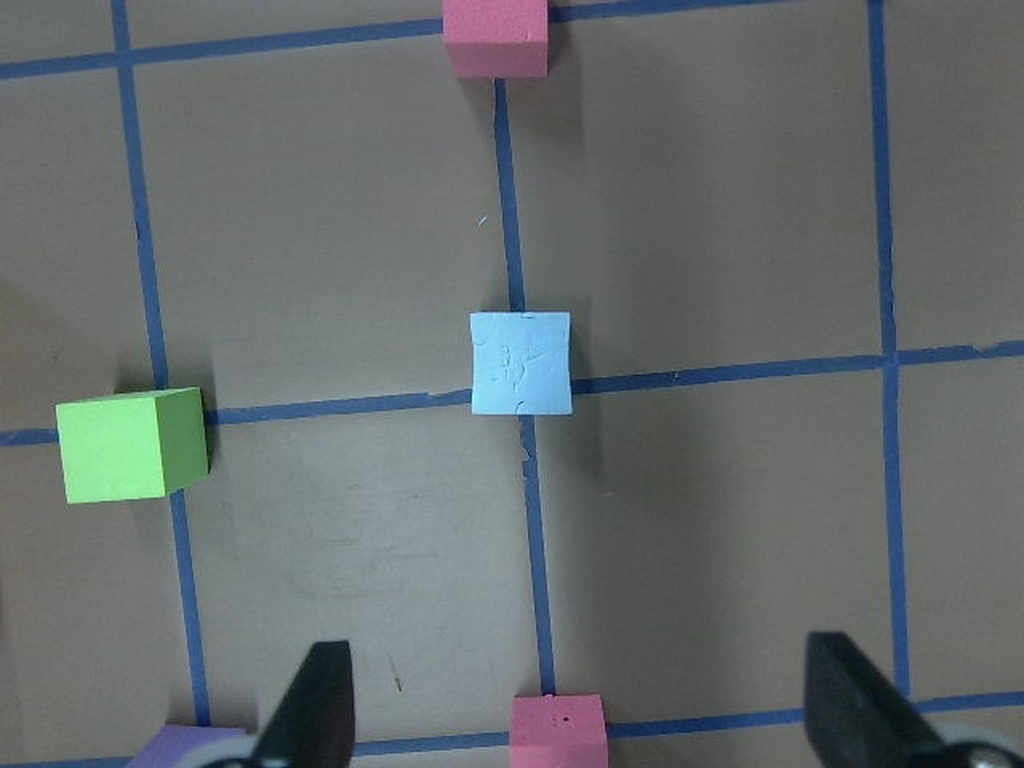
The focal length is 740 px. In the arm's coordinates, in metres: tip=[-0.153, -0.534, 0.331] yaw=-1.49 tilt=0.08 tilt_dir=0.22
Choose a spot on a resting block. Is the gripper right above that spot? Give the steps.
Resting block: pixel (130, 447)
Going straight down, the gripper lands at: (545, 456)
Gap right in the picture ≈ -0.245 m
Gap up in the picture ≈ 0.018 m
Picture right, in the arm's axes = (cos(yaw), sin(yaw)) = (cos(-1.49), sin(-1.49)) = (0.081, -0.997)
Picture up, in the arm's axes = (-sin(yaw), cos(yaw)) = (0.997, 0.081)
Move = gap right · picture right + gap up · picture up = -0.245 · (0.081, -0.997) + 0.018 · (0.997, 0.081) = (-0.002, 0.246) m
Goal = tip + move = (-0.153, -0.534) + (-0.002, 0.246) = (-0.155, -0.288) m
Distance to move = √((-0.002)² + 0.246²) = 0.246 m
Lined up (within 0.02 m)? 0.246 ≥ 0.02, so no
